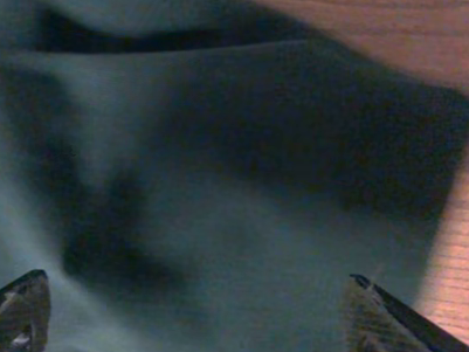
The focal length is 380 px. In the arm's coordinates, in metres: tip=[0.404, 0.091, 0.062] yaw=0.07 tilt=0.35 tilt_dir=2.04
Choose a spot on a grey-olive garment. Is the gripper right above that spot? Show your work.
Grey-olive garment: at (121, 137)
Where the gripper would land: (219, 229)
Error right in the picture ≈ -0.043 m
Error up in the picture ≈ 0.038 m
Picture right, in the arm's axes = (cos(yaw), sin(yaw)) = (cos(0.07), sin(0.07)) = (0.998, 0.070)
Picture up, in the arm's axes = (-sin(yaw), cos(yaw)) = (-0.070, 0.998)
Move = error right × picture right + error up × picture up = -0.043 × (0.998, 0.070) + 0.038 × (-0.070, 0.998) = (-0.046, 0.035) m
New position = tip + move = (0.404, 0.091) + (-0.046, 0.035) = (0.358, 0.126) m
Distance to move = √((-0.046)² + 0.035²) = 0.058 m
Lined up (within 0.02 m)? 0.058 ≥ 0.02, so no
